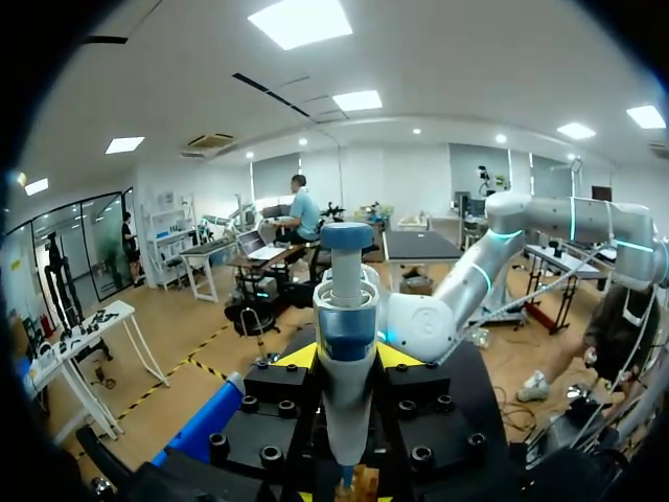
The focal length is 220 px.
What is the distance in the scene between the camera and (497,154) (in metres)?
3.99

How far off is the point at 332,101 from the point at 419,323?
319.0 centimetres

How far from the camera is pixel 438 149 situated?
433.6cm

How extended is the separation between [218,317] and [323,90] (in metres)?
3.09

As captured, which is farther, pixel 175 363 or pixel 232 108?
pixel 232 108

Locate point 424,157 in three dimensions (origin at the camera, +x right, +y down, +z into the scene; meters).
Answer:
(1.834, -2.389, 4.468)

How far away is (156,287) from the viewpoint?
3343 millimetres

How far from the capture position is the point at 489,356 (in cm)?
147.9

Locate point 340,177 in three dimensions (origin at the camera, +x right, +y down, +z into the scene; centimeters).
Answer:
(-11.5, -207.0, 519.2)

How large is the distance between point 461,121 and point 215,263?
5.68 m

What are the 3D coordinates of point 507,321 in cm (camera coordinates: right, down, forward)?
(175.4, 65.0, 186.5)

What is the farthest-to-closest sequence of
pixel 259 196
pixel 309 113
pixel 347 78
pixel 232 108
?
pixel 259 196 → pixel 309 113 → pixel 232 108 → pixel 347 78

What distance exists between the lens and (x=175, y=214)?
3.67 metres

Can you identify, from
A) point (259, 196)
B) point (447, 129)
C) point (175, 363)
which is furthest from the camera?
point (259, 196)

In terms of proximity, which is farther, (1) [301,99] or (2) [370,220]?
(2) [370,220]

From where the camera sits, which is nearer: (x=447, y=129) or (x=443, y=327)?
(x=443, y=327)

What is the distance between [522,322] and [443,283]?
2.20m

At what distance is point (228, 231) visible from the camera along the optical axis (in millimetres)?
2478

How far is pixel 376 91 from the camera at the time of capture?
2.10m

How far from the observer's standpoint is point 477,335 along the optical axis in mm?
1719

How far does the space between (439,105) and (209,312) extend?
14.221ft

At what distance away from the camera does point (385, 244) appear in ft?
7.28

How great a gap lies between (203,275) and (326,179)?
3.65m
